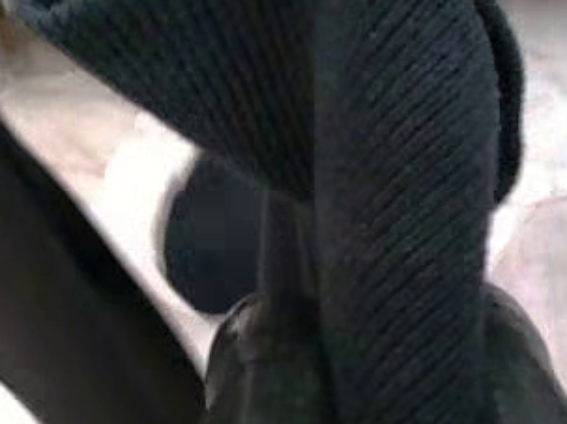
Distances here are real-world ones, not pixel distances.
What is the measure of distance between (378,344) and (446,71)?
0.023 metres

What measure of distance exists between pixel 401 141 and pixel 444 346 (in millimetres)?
17

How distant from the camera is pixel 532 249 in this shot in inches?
39.72

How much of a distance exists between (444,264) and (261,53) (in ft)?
0.087

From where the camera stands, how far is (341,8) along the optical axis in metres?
0.066

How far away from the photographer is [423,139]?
61 millimetres

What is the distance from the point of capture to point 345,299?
2.50 inches

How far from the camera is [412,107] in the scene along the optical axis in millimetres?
62

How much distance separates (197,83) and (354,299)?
26 mm

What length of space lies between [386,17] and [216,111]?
0.020 m

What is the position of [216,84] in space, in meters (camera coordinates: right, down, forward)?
(-0.006, -0.012, 0.073)

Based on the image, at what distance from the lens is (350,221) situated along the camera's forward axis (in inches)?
2.48

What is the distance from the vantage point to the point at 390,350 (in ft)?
0.197

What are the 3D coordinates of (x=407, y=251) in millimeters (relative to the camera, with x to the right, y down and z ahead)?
(10, 3, 61)

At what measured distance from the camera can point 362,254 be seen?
6.2 cm

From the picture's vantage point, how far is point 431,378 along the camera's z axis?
59 mm

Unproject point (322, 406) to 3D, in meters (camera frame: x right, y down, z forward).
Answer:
(0.003, 0.016, 0.062)
